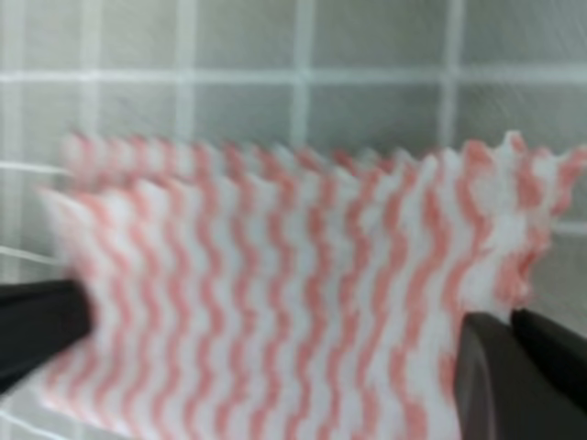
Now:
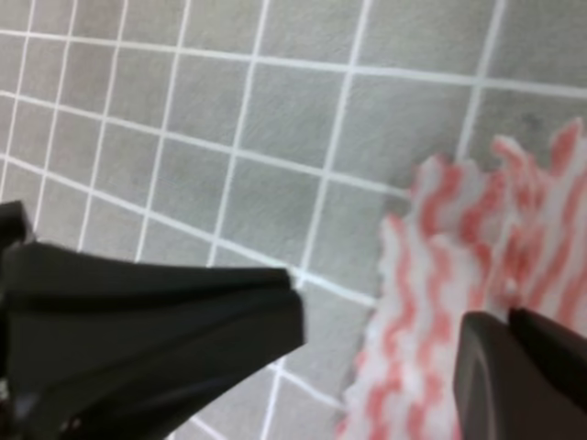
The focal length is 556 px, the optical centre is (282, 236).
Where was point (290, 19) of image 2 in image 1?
out of view
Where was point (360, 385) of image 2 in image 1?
hidden
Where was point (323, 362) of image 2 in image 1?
hidden
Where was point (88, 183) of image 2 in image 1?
out of view
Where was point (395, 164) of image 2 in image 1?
[60, 150]
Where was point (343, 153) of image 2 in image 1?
[27, 148]
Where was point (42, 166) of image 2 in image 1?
out of view
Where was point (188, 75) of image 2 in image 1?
out of view
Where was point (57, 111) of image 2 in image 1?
out of view
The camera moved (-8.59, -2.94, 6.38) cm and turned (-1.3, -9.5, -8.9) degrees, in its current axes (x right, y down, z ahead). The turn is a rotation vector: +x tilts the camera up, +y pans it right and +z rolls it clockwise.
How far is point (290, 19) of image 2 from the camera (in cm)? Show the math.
Same point in image 1: out of view, so can't triangulate
Estimated depth ≈ 22.0 cm
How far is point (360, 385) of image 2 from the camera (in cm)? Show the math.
Same point in image 1: hidden, so can't triangulate
Estimated depth ≈ 19.5 cm
